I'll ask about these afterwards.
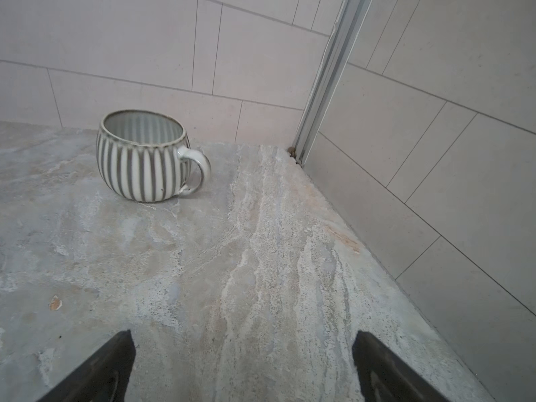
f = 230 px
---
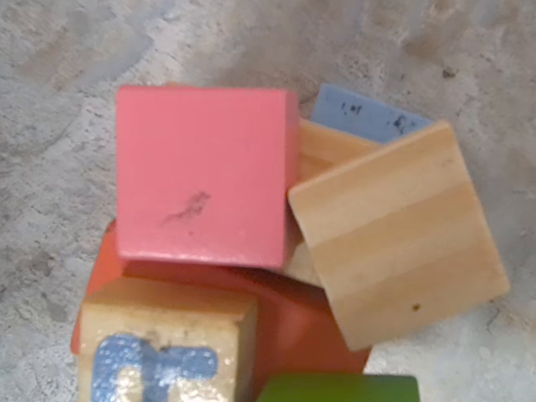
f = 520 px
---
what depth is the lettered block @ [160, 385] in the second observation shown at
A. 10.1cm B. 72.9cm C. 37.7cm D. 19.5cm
A
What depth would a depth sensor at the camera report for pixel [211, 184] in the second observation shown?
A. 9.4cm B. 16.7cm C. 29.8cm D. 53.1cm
A
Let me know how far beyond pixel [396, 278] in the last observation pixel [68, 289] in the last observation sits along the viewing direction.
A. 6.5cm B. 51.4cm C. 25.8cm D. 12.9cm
A
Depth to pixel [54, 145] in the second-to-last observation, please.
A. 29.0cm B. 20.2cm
A
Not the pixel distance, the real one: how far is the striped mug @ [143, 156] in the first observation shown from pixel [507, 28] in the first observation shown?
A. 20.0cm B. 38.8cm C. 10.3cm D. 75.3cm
B
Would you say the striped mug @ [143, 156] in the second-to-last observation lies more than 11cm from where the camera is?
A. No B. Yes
B
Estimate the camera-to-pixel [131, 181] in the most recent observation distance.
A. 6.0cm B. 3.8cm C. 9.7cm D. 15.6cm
C
